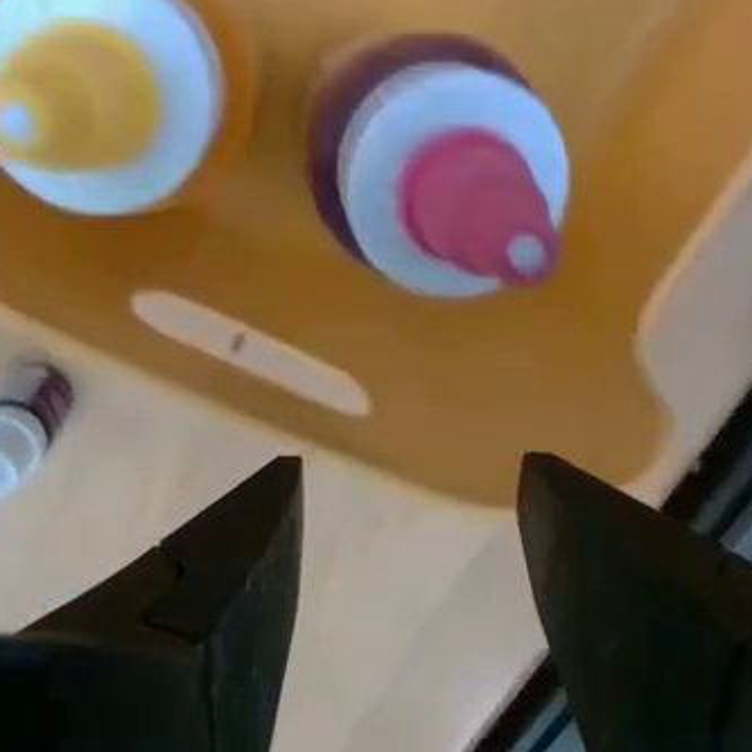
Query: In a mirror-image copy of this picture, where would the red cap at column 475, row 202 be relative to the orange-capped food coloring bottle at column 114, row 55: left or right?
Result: Left
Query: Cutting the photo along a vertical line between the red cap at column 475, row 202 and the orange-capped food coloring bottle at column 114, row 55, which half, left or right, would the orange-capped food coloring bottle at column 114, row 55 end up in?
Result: Left
